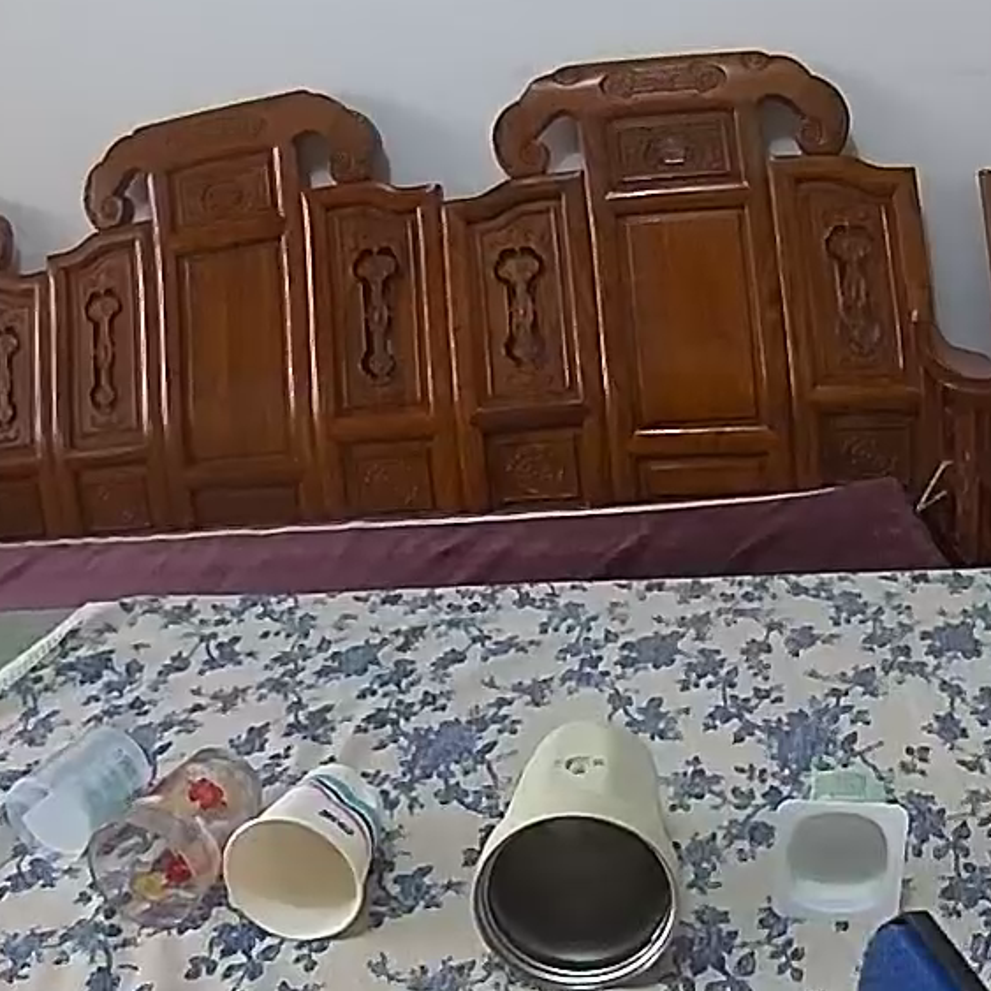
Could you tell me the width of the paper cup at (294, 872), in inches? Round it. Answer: 4 in
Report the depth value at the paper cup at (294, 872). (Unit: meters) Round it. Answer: 0.53 m
